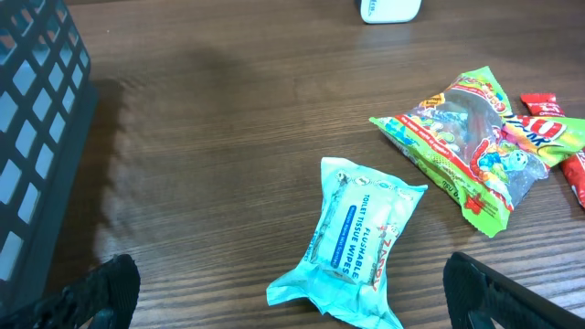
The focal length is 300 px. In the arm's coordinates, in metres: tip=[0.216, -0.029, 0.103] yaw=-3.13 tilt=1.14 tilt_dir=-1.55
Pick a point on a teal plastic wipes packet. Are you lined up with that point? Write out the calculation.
Teal plastic wipes packet: pixel (338, 275)
Spot straight below the gripper: below the image
Offset right in the image ≈ 0.025 m
Offset up in the image ≈ 0.025 m
Image right, in the arm's axes = (cos(yaw), sin(yaw)) = (cos(-3.13), sin(-3.13)) = (-1.000, -0.012)
Image up, in the arm's axes = (-sin(yaw), cos(yaw)) = (0.012, -1.000)
Move = offset right × image right + offset up × image up = 0.025 × (-1.000, -0.012) + 0.025 × (0.012, -1.000) = (-0.025, -0.025) m
Goal = tip + move = (0.216, -0.029) + (-0.025, -0.025) = (0.191, -0.054) m
Length of the move = √((-0.025)² + (-0.025)²) = 0.035 m
Lined up (within 0.02 m)? 0.035 ≥ 0.02, so no
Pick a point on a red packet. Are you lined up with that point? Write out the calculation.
Red packet: pixel (541, 101)
Spot straight below the gripper: below the image
Offset right in the image ≈ 0.268 m
Offset up in the image ≈ 0.223 m
Image right, in the arm's axes = (cos(yaw), sin(yaw)) = (cos(-3.13), sin(-3.13)) = (-1.000, -0.012)
Image up, in the arm's axes = (-sin(yaw), cos(yaw)) = (0.012, -1.000)
Move = offset right × image right + offset up × image up = 0.268 × (-1.000, -0.012) + 0.223 × (0.012, -1.000) = (-0.265, -0.226) m
Goal = tip + move = (0.216, -0.029) + (-0.265, -0.226) = (-0.049, -0.255) m
Length of the move = √((-0.265)² + (-0.226)²) = 0.348 m
Lined up (within 0.02 m)? 0.348 ≥ 0.02, so no
